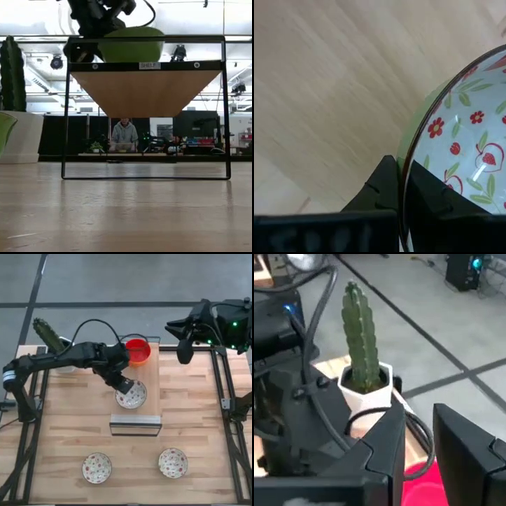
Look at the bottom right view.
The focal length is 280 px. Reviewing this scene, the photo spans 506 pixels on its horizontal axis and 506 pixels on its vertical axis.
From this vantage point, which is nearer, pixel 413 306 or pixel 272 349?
pixel 272 349

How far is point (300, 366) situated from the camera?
268 millimetres

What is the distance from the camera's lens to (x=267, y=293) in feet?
1.021

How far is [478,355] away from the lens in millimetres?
2504

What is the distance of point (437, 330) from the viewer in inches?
110.95

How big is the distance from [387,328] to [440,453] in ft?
9.299

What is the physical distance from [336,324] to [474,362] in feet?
4.663

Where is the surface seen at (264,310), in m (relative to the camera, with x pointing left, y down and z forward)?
(0.118, -0.072, 0.293)

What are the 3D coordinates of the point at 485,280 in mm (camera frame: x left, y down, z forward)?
(-1435, -1338, 3663)

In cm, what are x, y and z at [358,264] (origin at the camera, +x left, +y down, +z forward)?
(32.4, -177.7, 429.5)

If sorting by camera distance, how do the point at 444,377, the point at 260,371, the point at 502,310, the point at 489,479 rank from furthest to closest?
the point at 502,310, the point at 444,377, the point at 260,371, the point at 489,479

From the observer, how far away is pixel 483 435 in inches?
3.09

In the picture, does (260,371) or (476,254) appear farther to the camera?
(476,254)

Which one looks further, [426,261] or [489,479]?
[426,261]

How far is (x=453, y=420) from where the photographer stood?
90 millimetres

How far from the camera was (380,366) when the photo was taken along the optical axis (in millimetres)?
728

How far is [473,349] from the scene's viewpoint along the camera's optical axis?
101.49 inches

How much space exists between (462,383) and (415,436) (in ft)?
5.241

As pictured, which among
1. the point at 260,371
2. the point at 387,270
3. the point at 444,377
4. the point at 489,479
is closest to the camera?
the point at 489,479

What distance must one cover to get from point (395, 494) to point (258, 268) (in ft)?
6.088

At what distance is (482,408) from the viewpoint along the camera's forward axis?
199.8 cm

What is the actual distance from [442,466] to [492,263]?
13.710 ft

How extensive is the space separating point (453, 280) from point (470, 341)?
1.446 metres
